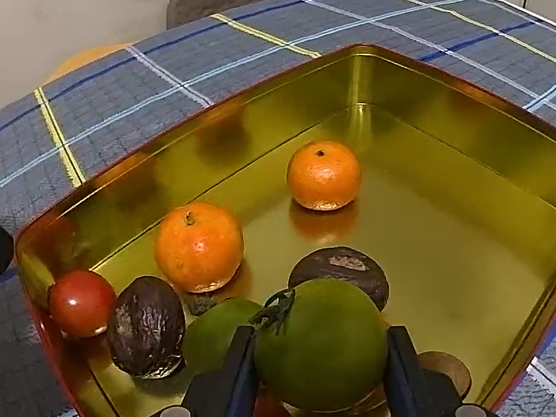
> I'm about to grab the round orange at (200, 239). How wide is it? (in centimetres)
3.9 cm
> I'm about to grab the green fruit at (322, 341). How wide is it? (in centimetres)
3.4 cm
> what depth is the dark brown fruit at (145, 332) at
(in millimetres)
140 mm
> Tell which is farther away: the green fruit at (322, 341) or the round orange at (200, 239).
the round orange
